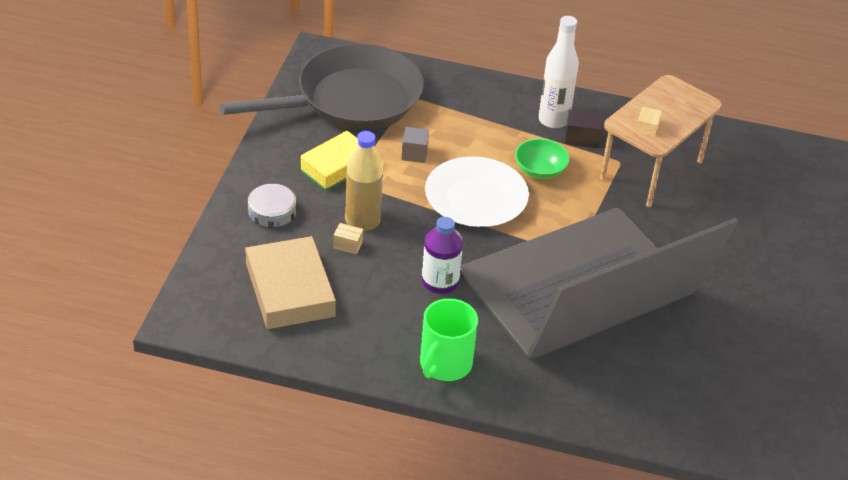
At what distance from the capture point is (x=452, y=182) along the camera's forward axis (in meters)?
2.781

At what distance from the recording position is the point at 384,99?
116.01 inches

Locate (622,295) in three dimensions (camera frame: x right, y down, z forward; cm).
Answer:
(32.1, 9.0, 245.1)

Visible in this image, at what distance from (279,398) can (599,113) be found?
110.5cm

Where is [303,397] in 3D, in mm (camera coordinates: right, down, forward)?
(-280, 366, 3524)

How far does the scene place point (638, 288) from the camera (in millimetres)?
2462

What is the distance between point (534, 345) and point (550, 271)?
8.37 inches

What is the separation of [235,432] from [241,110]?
0.928 metres

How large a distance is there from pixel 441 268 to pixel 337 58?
64.3cm

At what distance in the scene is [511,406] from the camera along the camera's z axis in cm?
241.2

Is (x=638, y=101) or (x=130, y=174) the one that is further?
(x=130, y=174)

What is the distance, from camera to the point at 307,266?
8.384 feet

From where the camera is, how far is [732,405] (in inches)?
96.05

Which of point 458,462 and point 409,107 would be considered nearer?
point 409,107

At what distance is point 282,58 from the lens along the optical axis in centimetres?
444.6

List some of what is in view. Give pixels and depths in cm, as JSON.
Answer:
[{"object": "cube", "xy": [415, 145], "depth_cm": 279.7}, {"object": "plate", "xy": [476, 191], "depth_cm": 276.9}]

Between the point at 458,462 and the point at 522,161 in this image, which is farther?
the point at 458,462

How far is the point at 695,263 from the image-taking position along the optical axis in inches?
98.40
